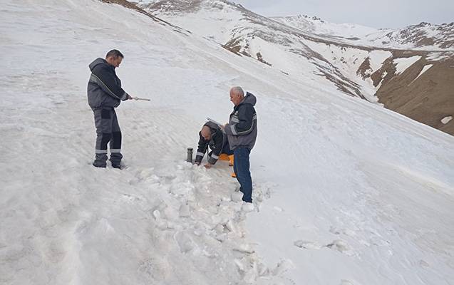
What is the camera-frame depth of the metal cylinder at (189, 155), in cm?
705.9
